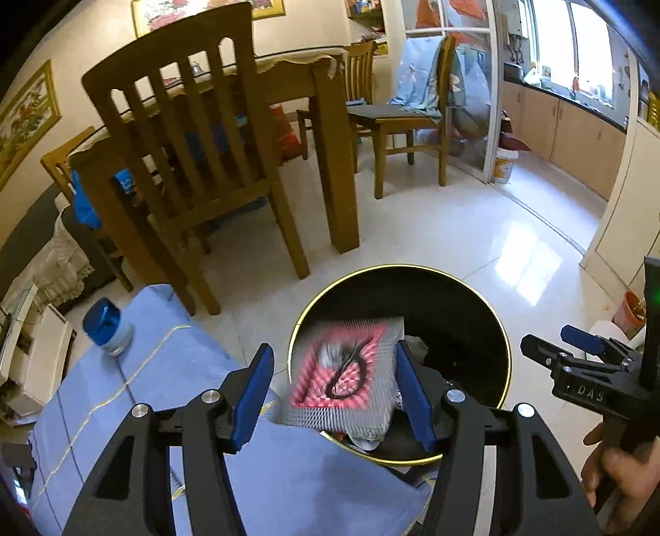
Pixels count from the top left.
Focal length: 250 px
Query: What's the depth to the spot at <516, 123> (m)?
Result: 1.589
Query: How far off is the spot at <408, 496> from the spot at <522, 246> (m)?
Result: 1.185
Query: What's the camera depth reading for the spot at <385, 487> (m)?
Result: 0.136
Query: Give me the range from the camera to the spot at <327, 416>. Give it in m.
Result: 0.100
